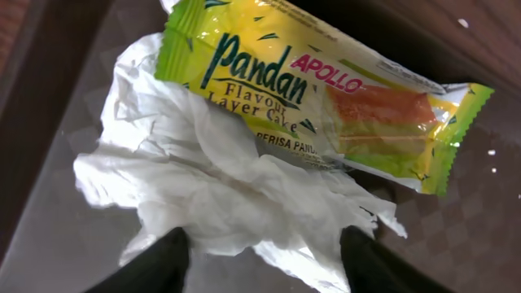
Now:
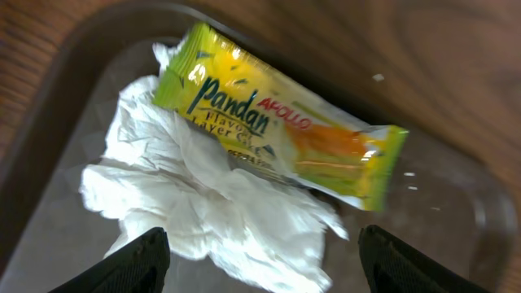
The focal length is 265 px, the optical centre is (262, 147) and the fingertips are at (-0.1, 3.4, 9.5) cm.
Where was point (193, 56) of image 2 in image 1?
[200, 6]
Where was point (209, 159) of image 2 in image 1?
[232, 143]
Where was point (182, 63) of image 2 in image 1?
[187, 17]
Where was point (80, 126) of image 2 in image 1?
[72, 102]
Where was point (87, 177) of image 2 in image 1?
[79, 172]
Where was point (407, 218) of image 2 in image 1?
[481, 206]
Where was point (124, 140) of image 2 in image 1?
[123, 118]
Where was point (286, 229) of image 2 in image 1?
[330, 226]
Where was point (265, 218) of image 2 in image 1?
[303, 212]
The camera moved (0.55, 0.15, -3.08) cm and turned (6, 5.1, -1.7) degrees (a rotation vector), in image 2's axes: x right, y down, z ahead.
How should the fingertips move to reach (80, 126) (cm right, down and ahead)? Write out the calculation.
In image 1: (72, 102)
Lens distortion: small
With the camera's turn undone = (72, 102) rotated by (-6, -5.1, 1.7) degrees = (38, 122)
Shift in x = 38 − 80 = -42 px
Pixels from centre = 38 − 262 = -224 px
Depth = (focal length × move right − pixels from centre × move ahead) / shift = (265 × 0.55 − (-224) × (-3.08)) / (-42) = (145.75 − 689.92) / (-42) = -544.17 / (-42) = 13.0 cm
Right of the camera = (x − centre x) × depth / focal length = (80 − 262) × 13.0 / 265 = -8.9 cm
Down from the camera = (y − centre y) × depth / focal length = (126 − 147) × 13.0 / 265 = -1.0 cm
From the fingertips = (right, down, depth) − fingertips = (-8.9, -1.0, 13.0) − (-0.1, 3.4, 9.5) = (-8.8, -4.4, 3.5) cm
Between the fingers? no
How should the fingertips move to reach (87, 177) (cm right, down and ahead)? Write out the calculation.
In image 1: (79, 172)
Lens distortion: small
With the camera's turn undone = (79, 172) rotated by (-6, -5.1, 1.7) degrees = (37, 197)
Shift in x = 37 − 87 = -50 px
Pixels from centre = 37 − 262 = -225 px
Depth = (focal length × move right − pixels from centre × move ahead) / shift = (265 × 0.55 − (-225) × (-3.08)) / (-50) = (145.75 − 693) / (-50) = -547.25 / (-50) = 10.9 cm
Right of the camera = (x − centre x) × depth / focal length = (87 − 262) × 10.9 / 265 = -7.2 cm
Down from the camera = (y − centre y) × depth / focal length = (177 − 147) × 10.9 / 265 = 1.2 cm
From the fingertips = (right, down, depth) − fingertips = (-7.2, 1.2, 10.9) − (-0.1, 3.4, 9.5) = (-7.1, -2.2, 1.4) cm
Between the fingers? no
